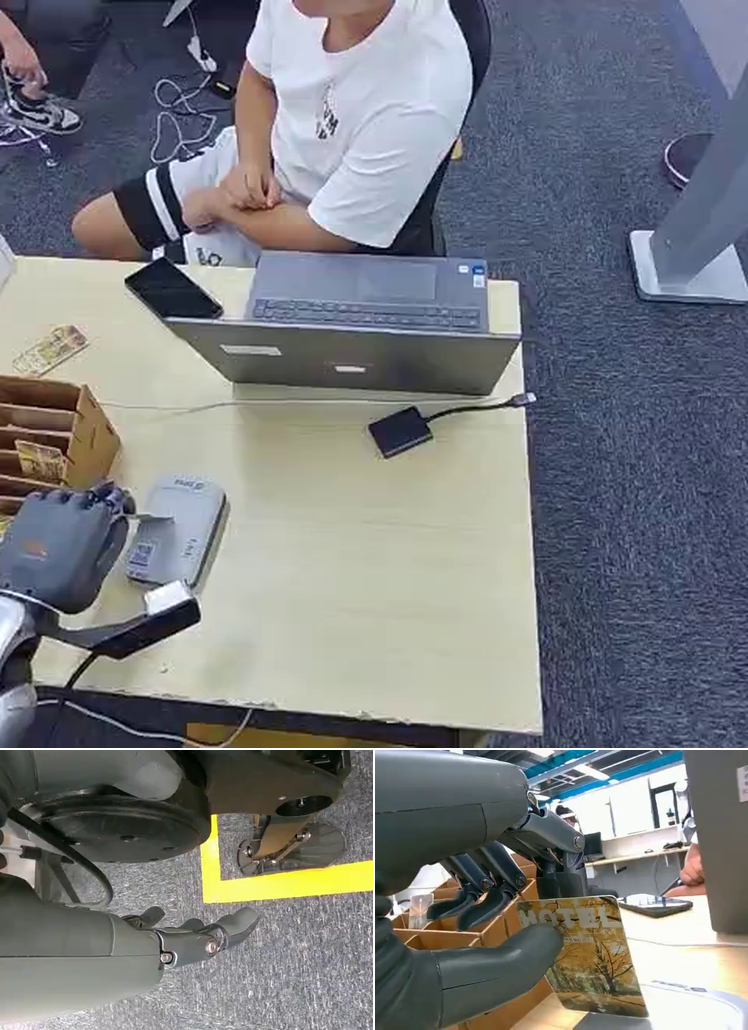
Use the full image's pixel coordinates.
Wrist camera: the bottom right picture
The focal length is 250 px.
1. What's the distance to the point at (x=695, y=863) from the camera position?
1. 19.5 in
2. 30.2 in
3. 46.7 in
2. 30.2 in
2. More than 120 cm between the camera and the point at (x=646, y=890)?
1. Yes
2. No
1. Yes
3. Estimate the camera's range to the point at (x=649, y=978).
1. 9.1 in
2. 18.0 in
1. 9.1 in
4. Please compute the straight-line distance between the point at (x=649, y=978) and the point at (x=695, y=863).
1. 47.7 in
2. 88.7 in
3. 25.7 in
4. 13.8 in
3. 25.7 in
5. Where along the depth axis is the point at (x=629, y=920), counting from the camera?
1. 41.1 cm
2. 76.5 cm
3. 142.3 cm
1. 41.1 cm
